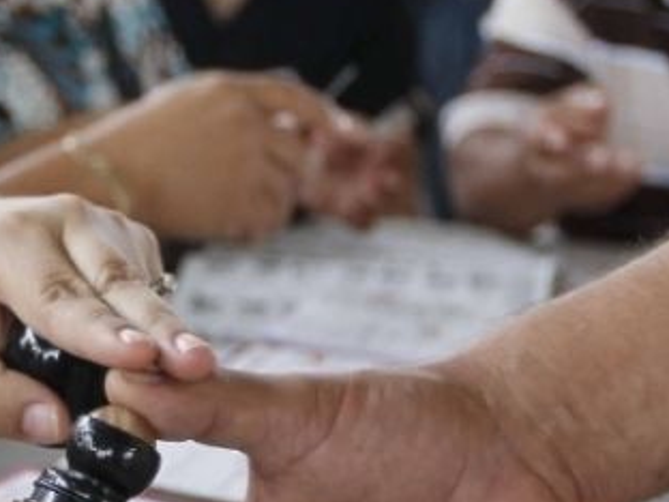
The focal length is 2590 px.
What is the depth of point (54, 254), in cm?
80.6
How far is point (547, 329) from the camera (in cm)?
93.0
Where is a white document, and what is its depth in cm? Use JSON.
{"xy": [365, 290], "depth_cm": 130.7}
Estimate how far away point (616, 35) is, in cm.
177.2
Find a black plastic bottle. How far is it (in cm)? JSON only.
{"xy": [82, 490], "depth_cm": 73.6}
